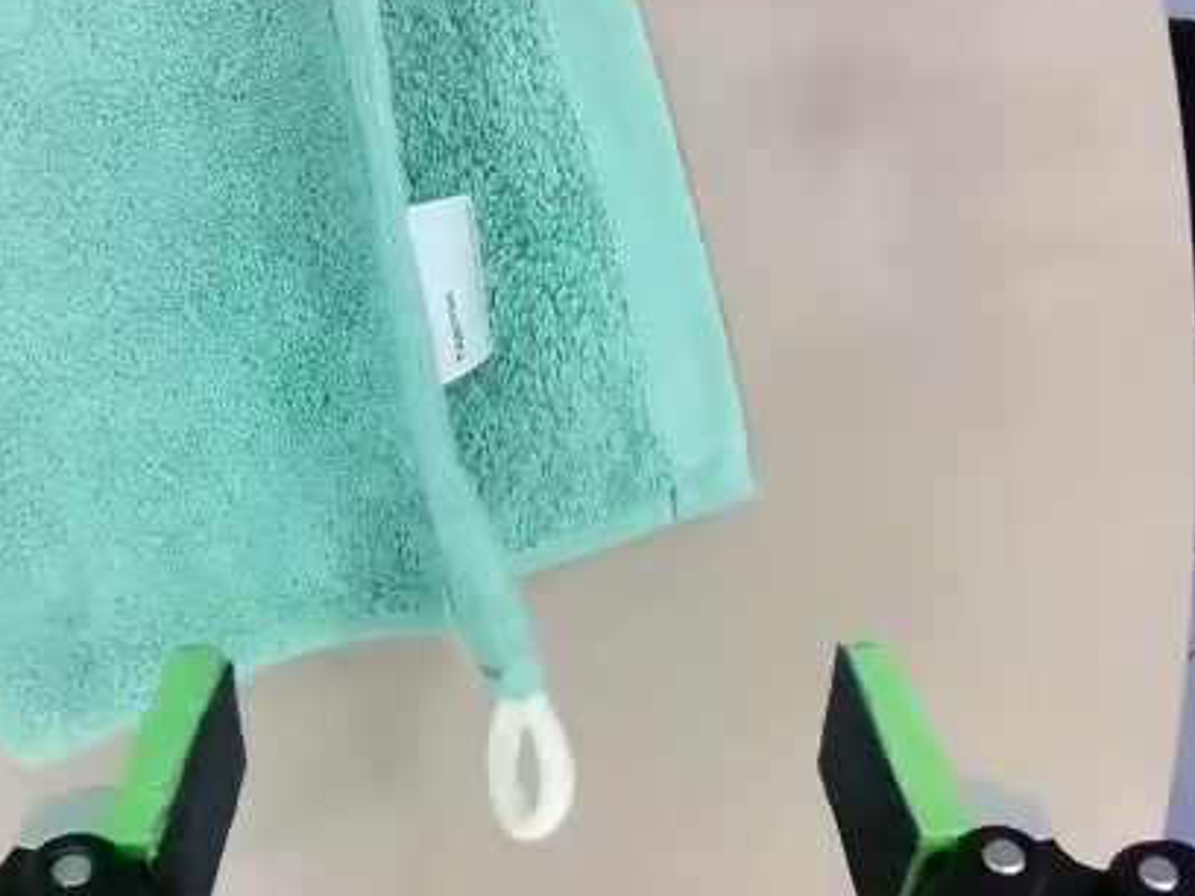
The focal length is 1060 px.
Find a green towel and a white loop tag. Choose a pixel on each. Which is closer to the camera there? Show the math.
Green towel: pixel (95, 1), depth ≈ 18.0 cm
White loop tag: pixel (531, 718), depth ≈ 23.3 cm
Depths: 18.0 < 23.3
Closer: green towel
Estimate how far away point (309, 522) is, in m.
0.217
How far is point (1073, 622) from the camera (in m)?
0.252
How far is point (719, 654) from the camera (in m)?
0.238
